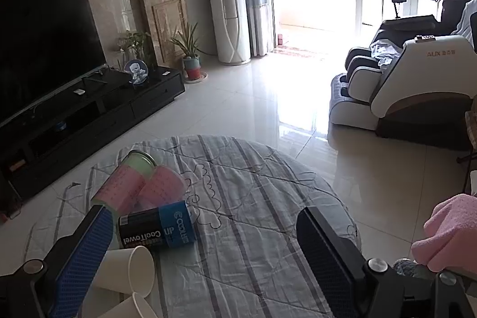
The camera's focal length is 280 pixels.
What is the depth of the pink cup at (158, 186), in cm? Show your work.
True span ≈ 7.7 cm
Edges: (140, 191), (183, 180)
Apparent span = √((183 - 140)² + (191 - 180)²) = 44 px
Distance from the camera = focal length × true span / apparent span = 280 × 7.7 / 44 = 49.0 cm
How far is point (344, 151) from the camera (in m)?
1.56
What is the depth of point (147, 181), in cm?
46.8
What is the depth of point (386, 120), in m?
1.49
